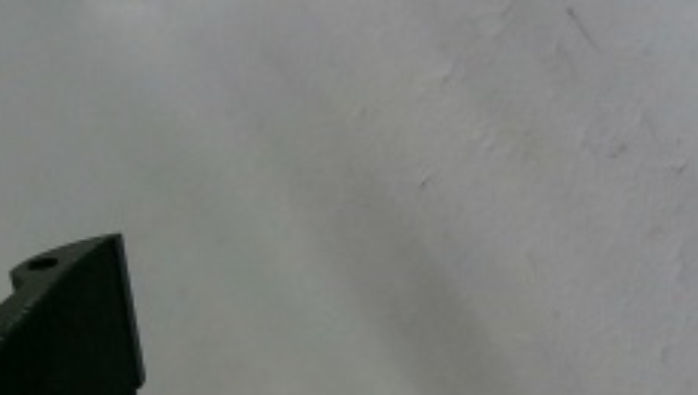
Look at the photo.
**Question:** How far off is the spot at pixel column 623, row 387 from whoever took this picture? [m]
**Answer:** 0.196

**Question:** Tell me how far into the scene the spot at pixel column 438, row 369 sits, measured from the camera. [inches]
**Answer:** 7.9

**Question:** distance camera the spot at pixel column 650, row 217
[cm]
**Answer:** 19.9

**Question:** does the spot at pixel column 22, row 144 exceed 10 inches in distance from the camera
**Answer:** nope

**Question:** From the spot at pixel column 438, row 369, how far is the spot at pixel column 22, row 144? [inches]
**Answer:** 5.8

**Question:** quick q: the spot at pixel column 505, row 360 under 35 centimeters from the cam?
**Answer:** yep

